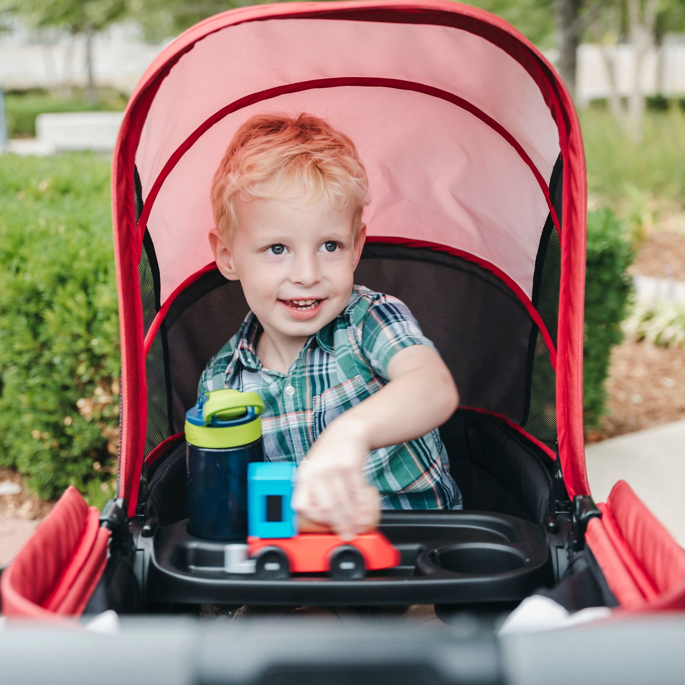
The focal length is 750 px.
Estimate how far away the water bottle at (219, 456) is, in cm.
142.1
